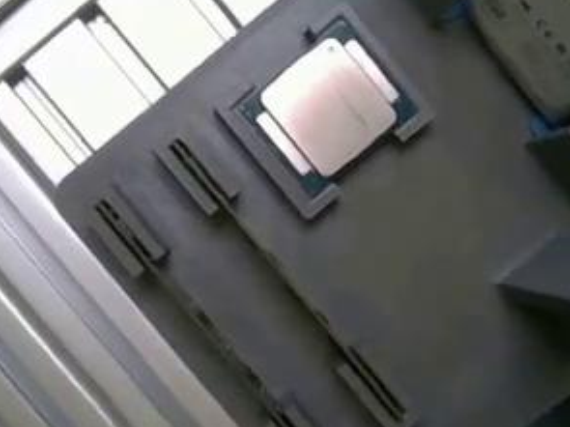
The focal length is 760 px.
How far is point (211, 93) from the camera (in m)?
0.307
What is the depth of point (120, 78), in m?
0.315
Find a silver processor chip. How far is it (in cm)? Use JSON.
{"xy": [331, 103], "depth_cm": 29.1}
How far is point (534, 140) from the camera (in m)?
0.298
